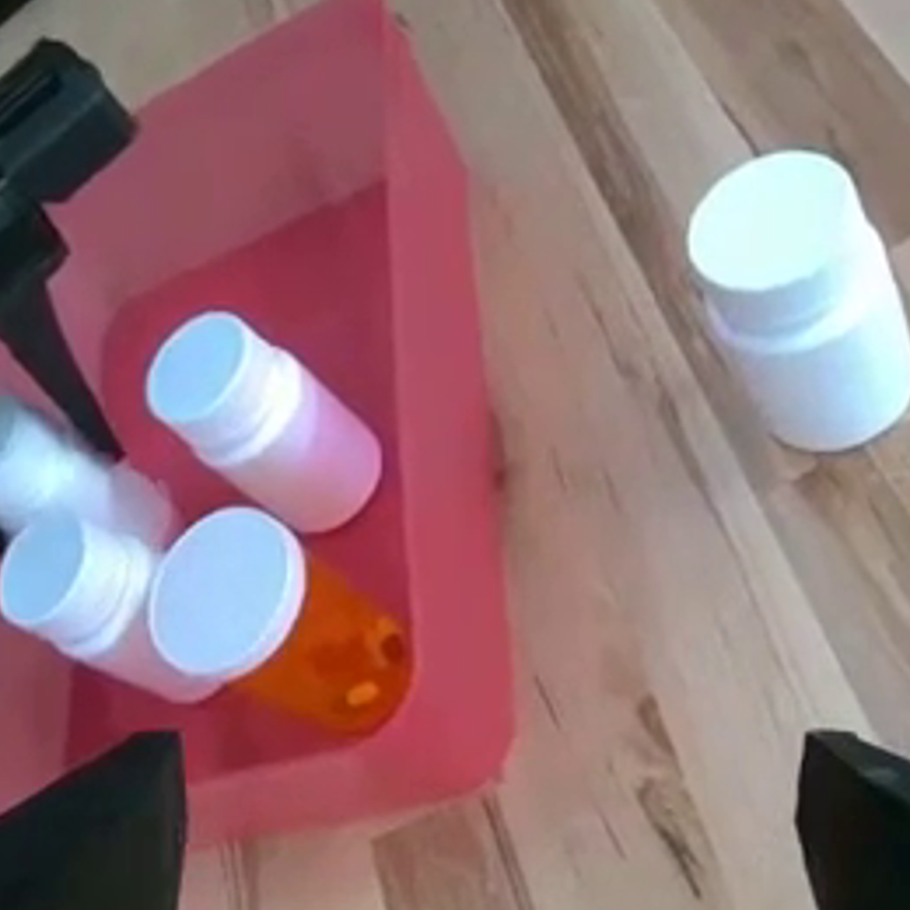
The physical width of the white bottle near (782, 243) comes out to 37 millimetres.
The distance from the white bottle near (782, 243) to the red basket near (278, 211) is 242 millimetres.
